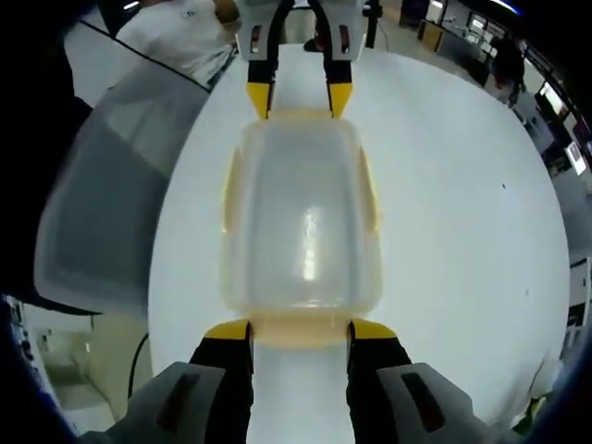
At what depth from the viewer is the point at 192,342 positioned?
169 millimetres

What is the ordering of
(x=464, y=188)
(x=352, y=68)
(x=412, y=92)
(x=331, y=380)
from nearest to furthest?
1. (x=331, y=380)
2. (x=464, y=188)
3. (x=412, y=92)
4. (x=352, y=68)

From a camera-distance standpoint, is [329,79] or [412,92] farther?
[412,92]

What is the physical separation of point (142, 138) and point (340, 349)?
1.295ft

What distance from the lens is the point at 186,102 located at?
27.5 cm

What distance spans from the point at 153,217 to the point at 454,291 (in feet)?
1.37

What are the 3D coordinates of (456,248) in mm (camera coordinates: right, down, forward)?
(195, 25, 186)

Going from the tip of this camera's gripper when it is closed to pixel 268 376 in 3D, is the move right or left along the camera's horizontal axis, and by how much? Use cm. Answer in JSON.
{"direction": "left", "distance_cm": 4.3}

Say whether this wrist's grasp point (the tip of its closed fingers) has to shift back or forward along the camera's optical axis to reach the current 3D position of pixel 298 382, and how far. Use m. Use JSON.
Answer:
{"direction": "forward", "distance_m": 0.025}

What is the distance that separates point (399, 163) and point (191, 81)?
1.369 ft

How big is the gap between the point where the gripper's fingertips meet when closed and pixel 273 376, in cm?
10.6

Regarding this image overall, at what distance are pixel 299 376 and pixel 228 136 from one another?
0.32 metres

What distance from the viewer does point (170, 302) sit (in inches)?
7.27

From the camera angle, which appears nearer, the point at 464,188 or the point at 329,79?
the point at 329,79

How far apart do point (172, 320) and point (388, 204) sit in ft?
0.95

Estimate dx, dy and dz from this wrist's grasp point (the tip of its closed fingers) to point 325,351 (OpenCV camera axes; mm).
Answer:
(14, 66, 35)

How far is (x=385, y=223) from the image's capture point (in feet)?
0.66

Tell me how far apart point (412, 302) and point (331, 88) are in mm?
221

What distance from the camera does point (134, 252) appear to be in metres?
0.20

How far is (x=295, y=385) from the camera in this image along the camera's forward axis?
15.2 cm

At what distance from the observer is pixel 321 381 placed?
0.499 ft

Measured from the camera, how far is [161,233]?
214 mm

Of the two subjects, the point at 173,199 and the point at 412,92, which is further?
the point at 412,92

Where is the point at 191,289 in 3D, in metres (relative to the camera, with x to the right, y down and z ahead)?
(-0.121, 0.069, 0.189)

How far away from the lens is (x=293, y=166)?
0.19 meters

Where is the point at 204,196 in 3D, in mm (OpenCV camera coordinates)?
(-119, -40, 225)

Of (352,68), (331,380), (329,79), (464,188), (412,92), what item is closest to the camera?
(329,79)
